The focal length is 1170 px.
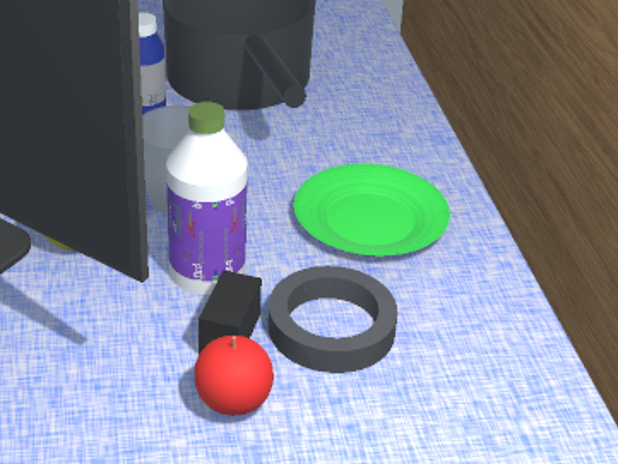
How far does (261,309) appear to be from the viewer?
3.346 ft

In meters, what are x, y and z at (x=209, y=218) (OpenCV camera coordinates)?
(-0.083, -0.011, 0.981)

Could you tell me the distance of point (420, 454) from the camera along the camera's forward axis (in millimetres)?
901

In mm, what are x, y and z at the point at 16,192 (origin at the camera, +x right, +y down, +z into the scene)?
(-227, -30, 897)

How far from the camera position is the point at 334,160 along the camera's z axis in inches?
47.54

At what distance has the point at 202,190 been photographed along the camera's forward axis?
3.160 ft

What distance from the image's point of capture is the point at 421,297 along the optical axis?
1.044 m

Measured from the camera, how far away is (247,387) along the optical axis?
0.887 m

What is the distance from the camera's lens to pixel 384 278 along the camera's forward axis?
106.1 centimetres

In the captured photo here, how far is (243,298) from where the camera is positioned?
968mm

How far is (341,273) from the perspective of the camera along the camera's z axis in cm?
102.6
